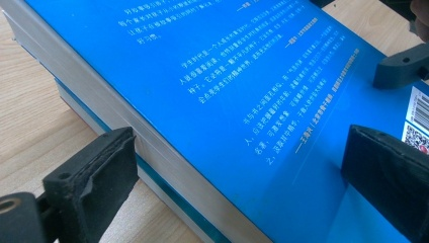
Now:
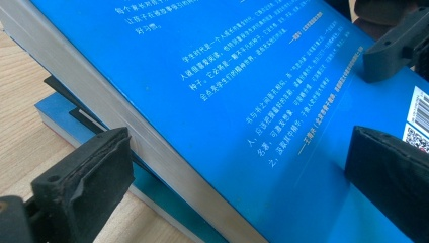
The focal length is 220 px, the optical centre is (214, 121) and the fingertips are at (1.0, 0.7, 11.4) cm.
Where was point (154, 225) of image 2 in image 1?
[163, 219]
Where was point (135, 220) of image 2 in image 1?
[146, 213]
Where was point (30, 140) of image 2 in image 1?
[54, 129]
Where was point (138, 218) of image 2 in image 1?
[149, 211]
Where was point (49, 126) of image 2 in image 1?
[73, 108]
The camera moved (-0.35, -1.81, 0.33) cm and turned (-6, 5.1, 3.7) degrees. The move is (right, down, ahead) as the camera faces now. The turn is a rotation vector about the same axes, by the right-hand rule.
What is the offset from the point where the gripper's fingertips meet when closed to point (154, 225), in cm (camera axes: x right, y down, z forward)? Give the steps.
Match in image 1: (163, 219)
Lens distortion: small
With the camera's turn undone = (163, 219) rotated by (6, -5.1, -3.7) degrees = (150, 198)
Disparity in y = 198 − 225 = -27 px
Pixels from centre = 198 − 121 = 77 px
Depth = (focal length × move down − pixels from centre × move ahead) / disparity = (220 × (-1.81) − 77 × 0.33) / (-27) = (-398.2 − 25.41) / (-27) = -423.61 / (-27) = 15.7 cm
Right of the camera = (x − centre x) × depth / focal length = (154 − 214) × 15.7 / 220 = -4.3 cm
Down from the camera = (y − centre y) × depth / focal length = (225 − 121) × 15.7 / 220 = 7.4 cm
From the fingertips = (right, down, depth) − fingertips = (-4.3, 7.4, 15.7) − (1.0, 0.7, 11.4) = (-5.3, 6.7, 4.3) cm
Is that point where the fingertips would close? no
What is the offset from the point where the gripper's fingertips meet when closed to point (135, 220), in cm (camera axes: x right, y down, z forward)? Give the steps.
Match in image 1: (146, 213)
Lens distortion: small
With the camera's turn undone = (146, 213) rotated by (6, -5.1, -3.7) degrees = (132, 194)
Disparity in y = 194 − 220 = -26 px
Pixels from centre = 194 − 121 = 73 px
Depth = (focal length × move down − pixels from centre × move ahead) / disparity = (220 × (-1.81) − 73 × 0.33) / (-26) = (-398.2 − 24.09) / (-26) = -422.29 / (-26) = 16.2 cm
Right of the camera = (x − centre x) × depth / focal length = (135 − 214) × 16.2 / 220 = -5.8 cm
Down from the camera = (y − centre y) × depth / focal length = (220 − 121) × 16.2 / 220 = 7.3 cm
From the fingertips = (right, down, depth) − fingertips = (-5.8, 7.3, 16.2) − (1.0, 0.7, 11.4) = (-6.8, 6.6, 4.8) cm
Is that point where the fingertips would close? no
